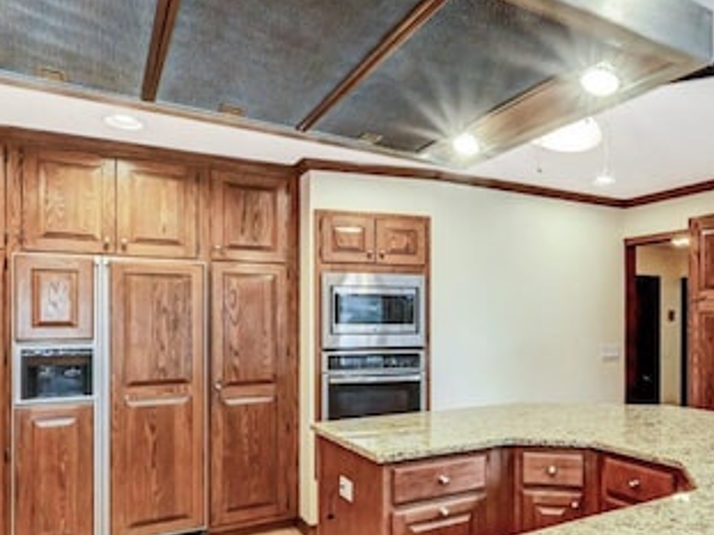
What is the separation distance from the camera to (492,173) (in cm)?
392

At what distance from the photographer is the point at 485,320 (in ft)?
13.3

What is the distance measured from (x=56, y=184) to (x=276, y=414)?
1.69 meters

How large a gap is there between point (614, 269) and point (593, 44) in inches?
159

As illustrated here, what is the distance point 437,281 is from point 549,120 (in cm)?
274

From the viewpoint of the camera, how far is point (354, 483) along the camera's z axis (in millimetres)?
2349

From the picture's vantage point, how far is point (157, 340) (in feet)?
12.0

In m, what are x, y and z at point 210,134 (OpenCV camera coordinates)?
(-0.69, -0.66, 3.40)

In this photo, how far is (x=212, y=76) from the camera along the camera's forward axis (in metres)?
1.11

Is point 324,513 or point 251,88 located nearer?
point 251,88

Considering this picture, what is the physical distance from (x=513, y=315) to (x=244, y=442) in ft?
6.27

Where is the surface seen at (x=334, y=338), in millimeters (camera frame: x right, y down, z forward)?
(-98, 427, 3654)

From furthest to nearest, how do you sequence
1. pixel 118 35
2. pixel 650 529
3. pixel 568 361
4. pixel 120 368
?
pixel 568 361 > pixel 120 368 > pixel 650 529 > pixel 118 35

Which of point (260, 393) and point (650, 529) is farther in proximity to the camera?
point (260, 393)

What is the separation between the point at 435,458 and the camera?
2167 millimetres

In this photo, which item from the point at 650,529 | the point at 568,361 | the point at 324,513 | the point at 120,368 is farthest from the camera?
the point at 568,361

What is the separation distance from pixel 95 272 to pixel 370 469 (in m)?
2.09

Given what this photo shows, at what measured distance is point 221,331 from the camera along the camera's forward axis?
3.79 metres

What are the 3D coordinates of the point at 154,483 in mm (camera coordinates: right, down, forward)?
(-1058, 1201, 3595)

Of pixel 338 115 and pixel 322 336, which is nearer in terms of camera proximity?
pixel 338 115

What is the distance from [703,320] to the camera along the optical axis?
370 cm

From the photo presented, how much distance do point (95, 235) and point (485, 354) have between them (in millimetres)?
2376

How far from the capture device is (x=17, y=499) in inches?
135
